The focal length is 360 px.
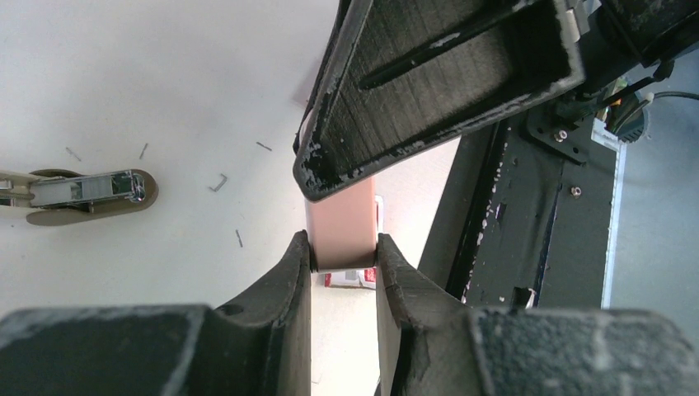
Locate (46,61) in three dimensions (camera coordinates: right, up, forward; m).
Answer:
(-0.212, 0.097, 0.244)

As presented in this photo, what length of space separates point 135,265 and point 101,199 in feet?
0.15

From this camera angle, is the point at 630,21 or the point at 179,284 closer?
the point at 179,284

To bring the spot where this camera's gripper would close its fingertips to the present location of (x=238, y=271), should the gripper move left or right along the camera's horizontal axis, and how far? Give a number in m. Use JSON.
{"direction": "left", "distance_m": 0.073}

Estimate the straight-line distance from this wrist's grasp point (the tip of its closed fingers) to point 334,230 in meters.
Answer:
0.03

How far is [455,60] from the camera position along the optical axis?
94 millimetres

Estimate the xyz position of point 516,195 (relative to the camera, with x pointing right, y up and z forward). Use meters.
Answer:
(0.142, 0.004, 0.307)

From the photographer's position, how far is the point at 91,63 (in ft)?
0.82

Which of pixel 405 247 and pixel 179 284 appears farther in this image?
pixel 405 247

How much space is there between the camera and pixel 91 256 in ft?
0.71

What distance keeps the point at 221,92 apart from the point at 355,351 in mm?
212

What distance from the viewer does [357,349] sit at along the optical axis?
23.9 centimetres

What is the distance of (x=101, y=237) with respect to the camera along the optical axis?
0.22 metres

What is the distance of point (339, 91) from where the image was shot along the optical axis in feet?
0.32

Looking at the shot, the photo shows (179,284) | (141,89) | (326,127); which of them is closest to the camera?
(326,127)

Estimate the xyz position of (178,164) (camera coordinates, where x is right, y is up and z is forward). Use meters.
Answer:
(-0.121, 0.025, 0.245)

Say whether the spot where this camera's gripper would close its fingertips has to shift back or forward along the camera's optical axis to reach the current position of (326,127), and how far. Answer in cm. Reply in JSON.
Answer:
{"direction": "back", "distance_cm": 5.1}

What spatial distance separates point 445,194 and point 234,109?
0.18 m

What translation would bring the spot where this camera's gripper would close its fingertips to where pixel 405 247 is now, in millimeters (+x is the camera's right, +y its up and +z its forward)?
(43, -18, 121)

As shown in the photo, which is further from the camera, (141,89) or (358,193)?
(141,89)

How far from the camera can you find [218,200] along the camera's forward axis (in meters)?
0.24

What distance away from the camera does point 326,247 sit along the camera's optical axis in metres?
0.12

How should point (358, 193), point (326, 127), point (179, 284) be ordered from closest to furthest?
1. point (326, 127)
2. point (358, 193)
3. point (179, 284)

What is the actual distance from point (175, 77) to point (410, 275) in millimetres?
250

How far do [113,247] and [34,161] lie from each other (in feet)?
0.25

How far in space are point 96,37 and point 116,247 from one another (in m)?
0.16

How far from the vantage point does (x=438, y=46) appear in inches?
3.64
